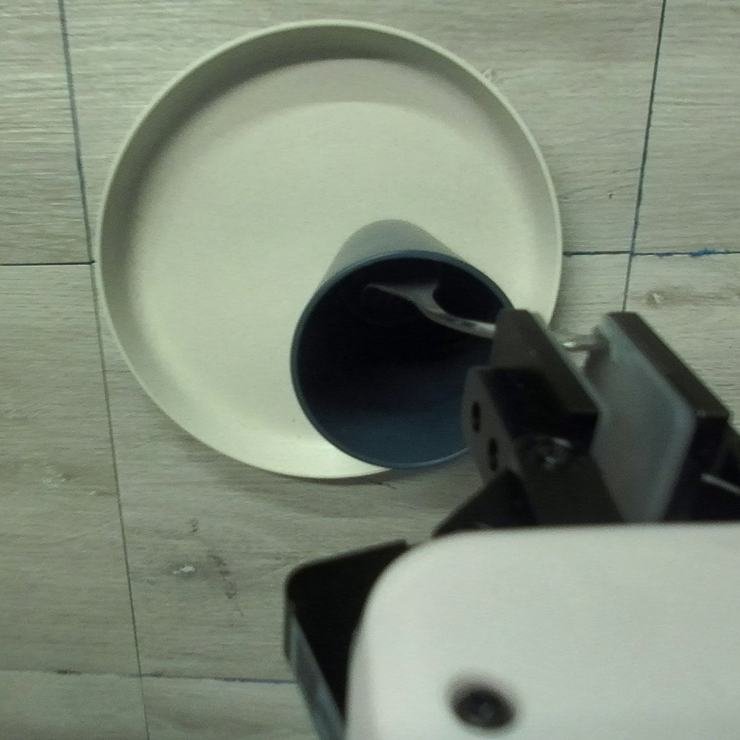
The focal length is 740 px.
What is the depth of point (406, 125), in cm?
39.2
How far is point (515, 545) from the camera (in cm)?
8.0
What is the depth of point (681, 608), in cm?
7.2
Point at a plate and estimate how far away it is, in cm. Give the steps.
Pixel: (329, 129)
Endpoints: (149, 395), (487, 81)
Size in the image = √((487 - 149)² + (395 - 81)²) = 461 px
Actual size ≈ 25.1 cm
Depth = focal length · actual size / size in the image = 740 · 25.1 / 461 = 40.3 cm
